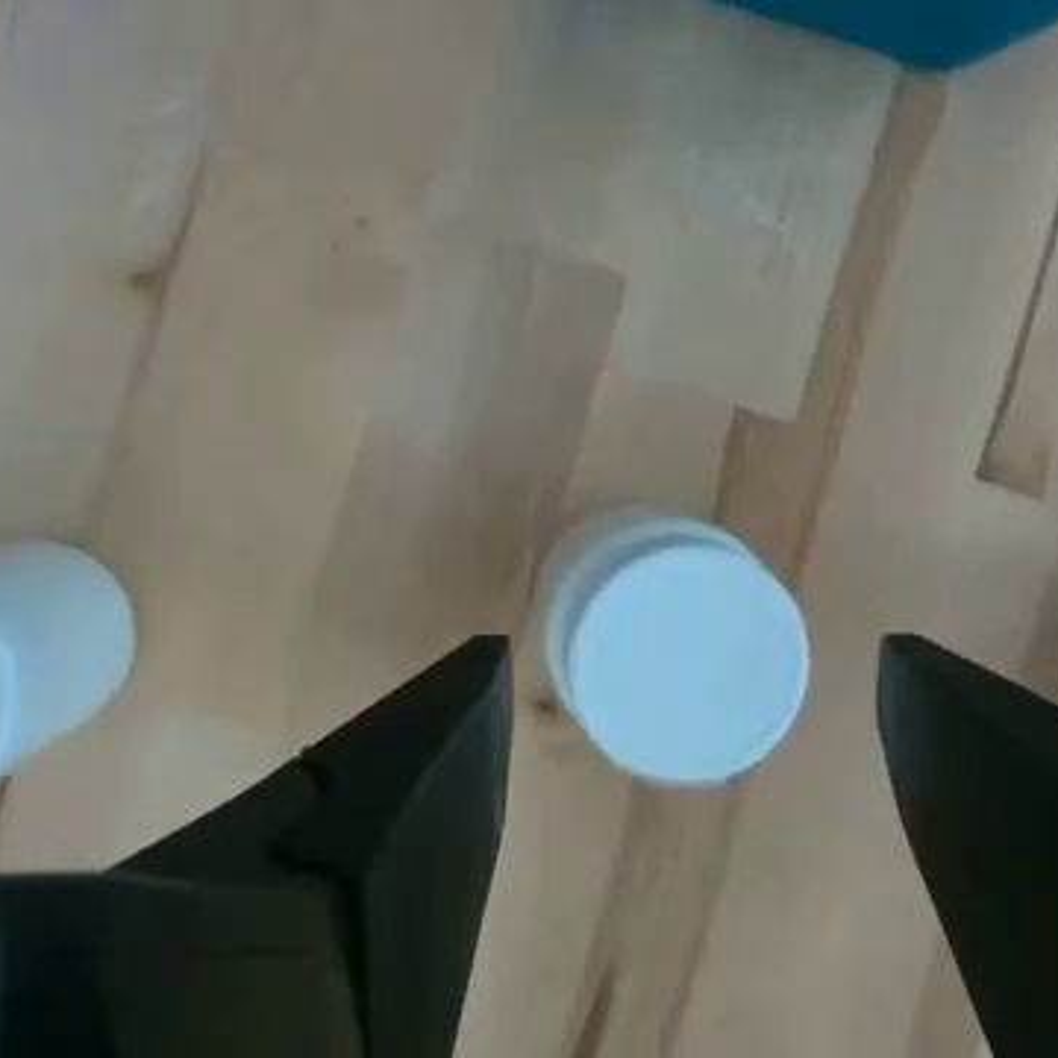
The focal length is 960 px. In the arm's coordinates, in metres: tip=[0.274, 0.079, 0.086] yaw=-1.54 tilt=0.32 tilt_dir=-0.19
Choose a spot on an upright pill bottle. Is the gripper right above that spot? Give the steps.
Upright pill bottle: at (677, 650)
Where the gripper would land: (690, 644)
Offset right in the image ≈ -0.002 m
Offset up in the image ≈ -0.001 m
Image right, in the arm's axes = (cos(yaw), sin(yaw)) = (cos(-1.54), sin(-1.54)) = (0.031, -1.000)
Image up, in the arm's axes = (-sin(yaw), cos(yaw)) = (1.000, 0.031)
Move = offset right × image right + offset up × image up = -0.002 × (0.031, -1.000) + (-0.001) × (1.000, 0.031) = (-0.001, 0.002) m
Target = tip + move = (0.274, 0.079) + (-0.001, 0.002) = (0.273, 0.081) m
Length of the move = √((-0.001)² + 0.002²) = 0.002 m
Lined up (within 0.02 m)? 0.002 < 0.02, so yes
